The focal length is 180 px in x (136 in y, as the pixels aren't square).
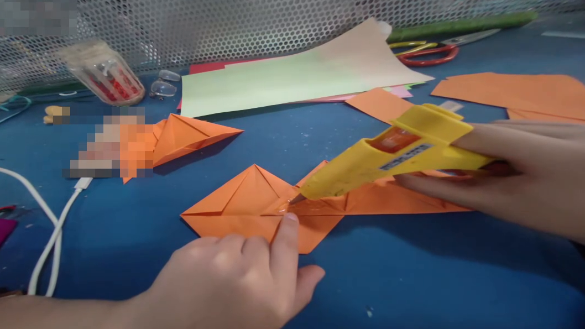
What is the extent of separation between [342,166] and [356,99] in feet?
0.703

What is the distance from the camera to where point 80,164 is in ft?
0.548

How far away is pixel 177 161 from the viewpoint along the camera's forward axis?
18.9 centimetres

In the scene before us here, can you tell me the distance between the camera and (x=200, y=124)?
206mm

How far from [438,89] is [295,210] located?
324 mm

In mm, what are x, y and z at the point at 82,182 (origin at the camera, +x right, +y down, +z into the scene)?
(-249, 32, 146)

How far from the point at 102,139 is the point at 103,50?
0.174 meters

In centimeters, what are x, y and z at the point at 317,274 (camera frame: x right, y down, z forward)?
(1.4, 9.9, 13.8)

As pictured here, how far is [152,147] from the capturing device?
180 mm

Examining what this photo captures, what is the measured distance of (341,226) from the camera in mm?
174

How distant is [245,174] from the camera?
18.9cm

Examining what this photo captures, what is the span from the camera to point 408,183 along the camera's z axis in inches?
6.72

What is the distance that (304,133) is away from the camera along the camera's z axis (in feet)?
0.805

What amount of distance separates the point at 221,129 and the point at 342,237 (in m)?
0.197

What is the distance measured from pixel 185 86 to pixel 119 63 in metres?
0.115

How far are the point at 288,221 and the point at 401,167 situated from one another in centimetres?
9.2

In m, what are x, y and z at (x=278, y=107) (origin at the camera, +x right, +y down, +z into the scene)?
(-0.020, -0.115, 0.272)

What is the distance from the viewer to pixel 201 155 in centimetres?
20.1
